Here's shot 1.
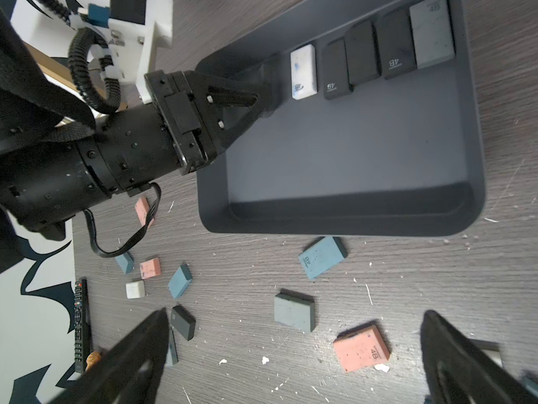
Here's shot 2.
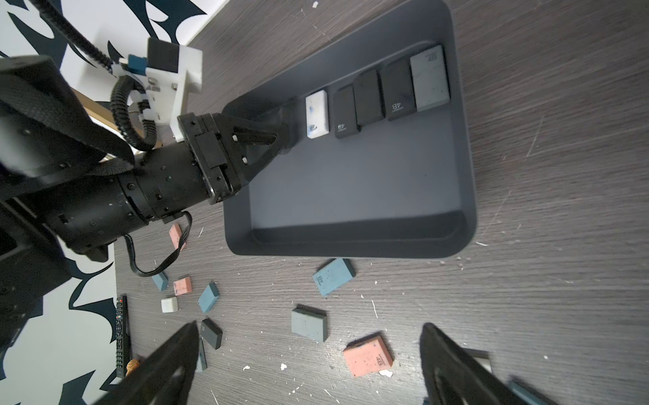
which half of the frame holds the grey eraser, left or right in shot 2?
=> right
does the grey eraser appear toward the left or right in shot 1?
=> right
